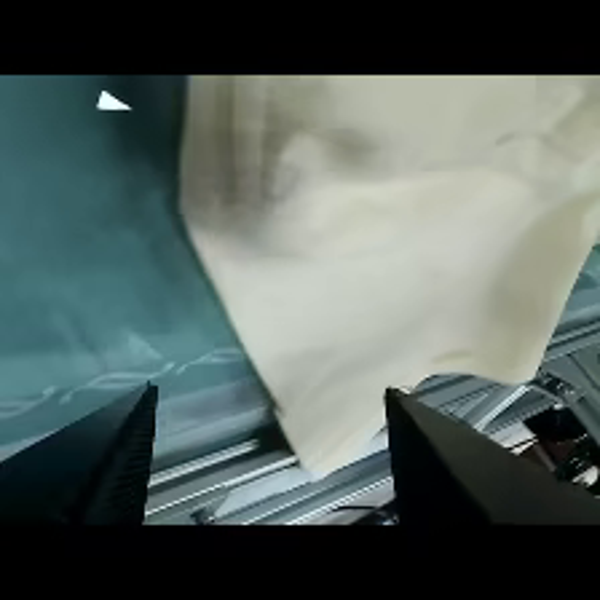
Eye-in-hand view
What's the depth of the spot at pixel x=111, y=145 in this frame? Give it in mm. Format: JSON
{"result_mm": 149}
Need depth of the spot at pixel x=135, y=124 from the camera. Give it in mm. Format: JSON
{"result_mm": 147}
Please tell me the depth of the spot at pixel x=87, y=151 as seen from the camera. Give it in mm. Format: JSON
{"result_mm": 147}
Work out how far the spot at pixel x=111, y=145 is from the spot at pixel x=135, y=124. Give it in mm. Format: JSON
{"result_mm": 8}
